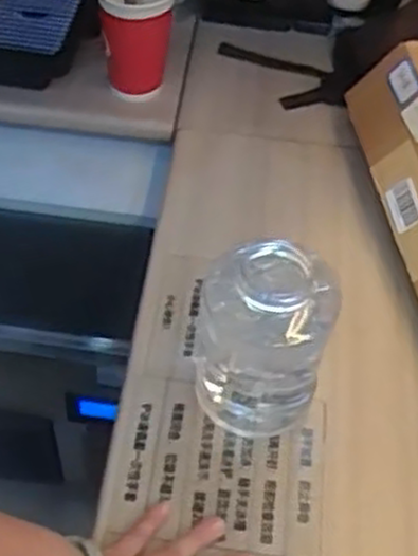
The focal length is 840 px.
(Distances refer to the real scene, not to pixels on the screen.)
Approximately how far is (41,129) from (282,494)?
51.9cm

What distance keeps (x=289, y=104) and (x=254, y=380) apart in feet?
1.394

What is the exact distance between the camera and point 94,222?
93.0cm

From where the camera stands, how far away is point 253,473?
2.189 ft

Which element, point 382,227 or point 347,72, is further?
point 347,72

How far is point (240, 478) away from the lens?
0.664 metres

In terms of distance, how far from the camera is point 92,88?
0.961 metres

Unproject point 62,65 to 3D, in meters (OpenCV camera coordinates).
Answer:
(-0.161, -0.235, 0.916)

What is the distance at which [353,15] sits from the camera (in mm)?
981

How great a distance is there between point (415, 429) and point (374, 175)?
0.256m

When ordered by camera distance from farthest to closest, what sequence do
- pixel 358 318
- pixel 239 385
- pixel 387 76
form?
pixel 387 76 → pixel 358 318 → pixel 239 385

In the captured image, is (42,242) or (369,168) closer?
(369,168)

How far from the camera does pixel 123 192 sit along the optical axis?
2.997ft

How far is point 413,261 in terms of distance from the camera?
30.08 inches

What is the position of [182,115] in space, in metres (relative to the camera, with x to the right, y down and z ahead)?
(-0.030, -0.182, 0.937)

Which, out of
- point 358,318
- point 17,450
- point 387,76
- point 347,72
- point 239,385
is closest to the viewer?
point 239,385

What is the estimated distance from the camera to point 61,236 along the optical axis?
963 millimetres

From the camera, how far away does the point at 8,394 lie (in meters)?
1.327

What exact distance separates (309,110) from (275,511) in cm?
47.3

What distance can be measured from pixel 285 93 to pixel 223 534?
53.1 centimetres

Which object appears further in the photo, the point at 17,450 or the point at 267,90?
the point at 17,450

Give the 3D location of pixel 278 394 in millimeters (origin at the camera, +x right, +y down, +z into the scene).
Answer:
(55, 93, 668)

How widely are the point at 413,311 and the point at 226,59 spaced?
0.410 m
